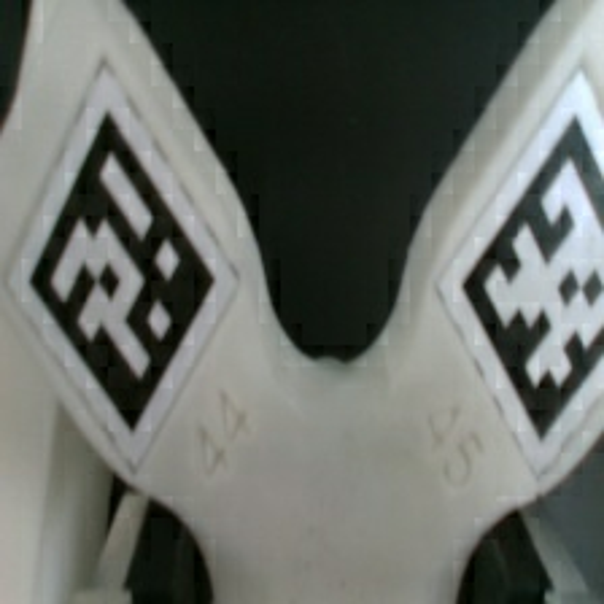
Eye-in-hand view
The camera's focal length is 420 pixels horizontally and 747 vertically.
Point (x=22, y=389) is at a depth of 0.099 m.
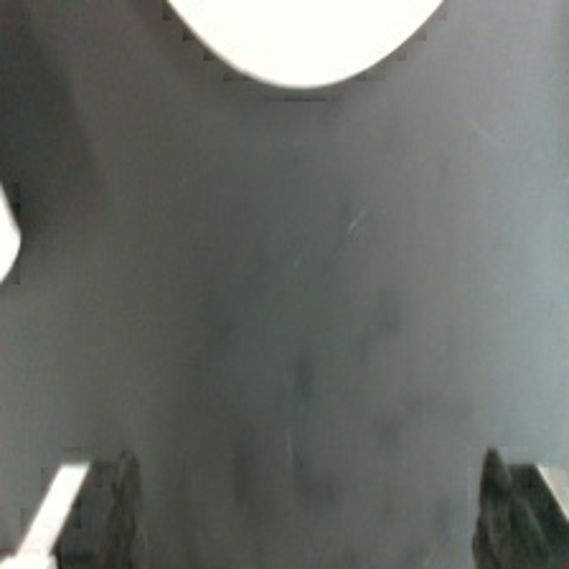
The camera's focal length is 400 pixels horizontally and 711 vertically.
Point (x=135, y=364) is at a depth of 0.200 m.
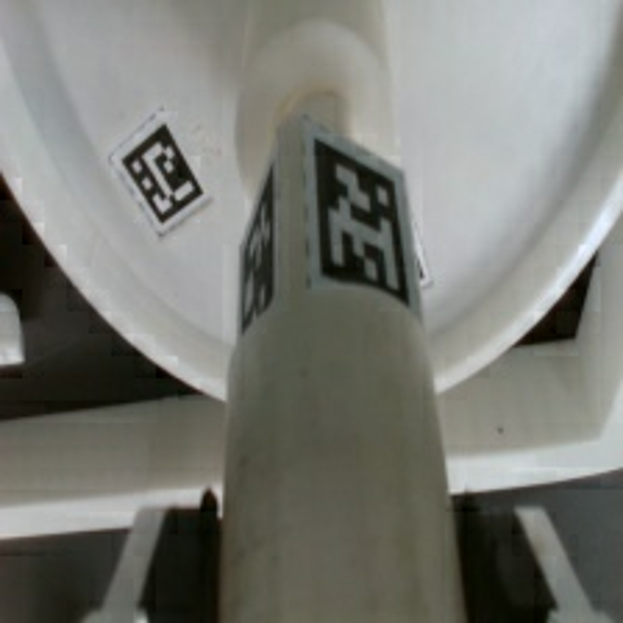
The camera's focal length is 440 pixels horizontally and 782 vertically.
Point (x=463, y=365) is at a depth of 0.184 m.
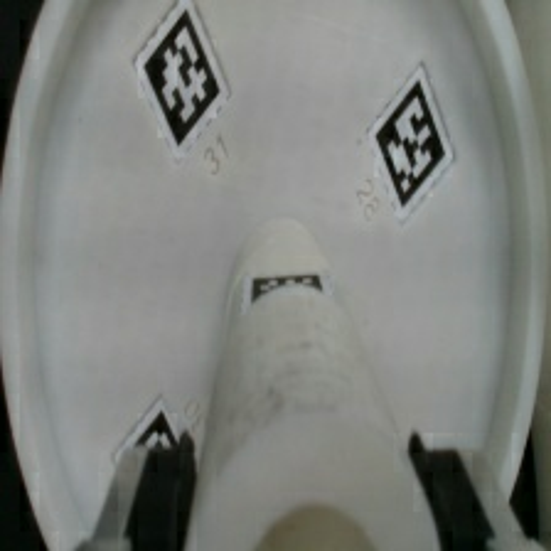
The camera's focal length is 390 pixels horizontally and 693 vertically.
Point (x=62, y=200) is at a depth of 0.147 m.
